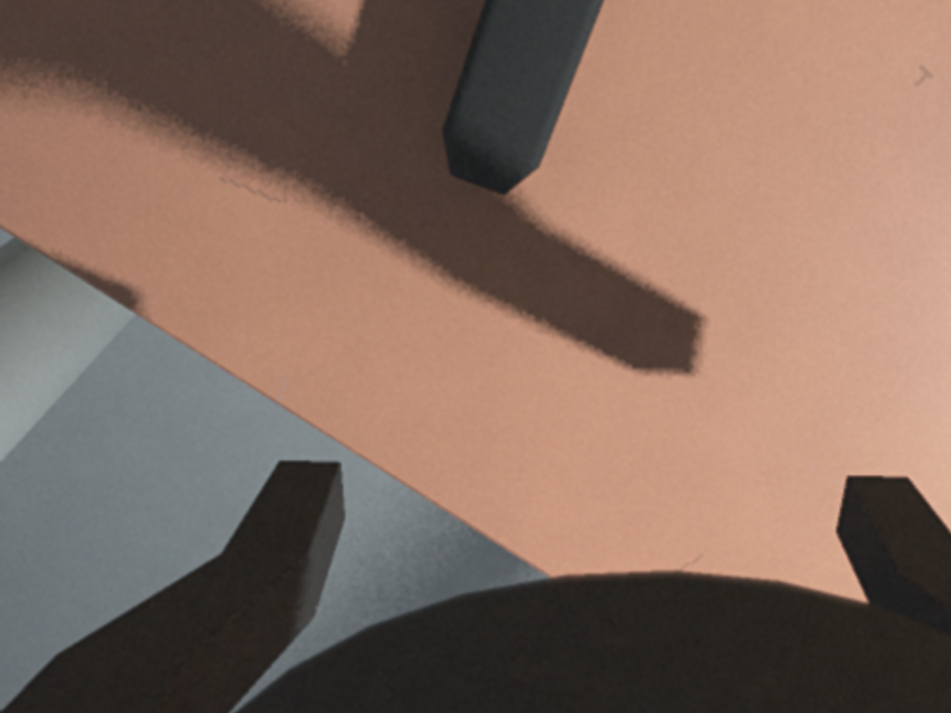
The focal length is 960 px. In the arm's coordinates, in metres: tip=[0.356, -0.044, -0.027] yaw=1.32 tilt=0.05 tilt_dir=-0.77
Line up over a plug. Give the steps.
Plug: at (538, 16)
Going straight down, the gripper lands at: (588, 411)
Error right in the image ≈ -0.010 m
Error up in the image ≈ 0.068 m
Image right, in the arm's axes = (cos(yaw), sin(yaw)) = (cos(1.32), sin(1.32)) = (0.248, 0.969)
Image up, in the arm's axes = (-sin(yaw), cos(yaw)) = (-0.969, 0.248)
Move = error right * image right + error up * image up = -0.010 * (0.248, 0.969) + 0.068 * (-0.969, 0.248) = (-0.068, 0.007) m
Goal = tip + move = (0.356, -0.044) + (-0.068, 0.007) = (0.288, -0.037) m
Length of the move = sqrt((-0.068)^2 + 0.007^2) = 0.068 m
Lined up to begin with (within 0.02 m)? 0.068 >= 0.02, so no
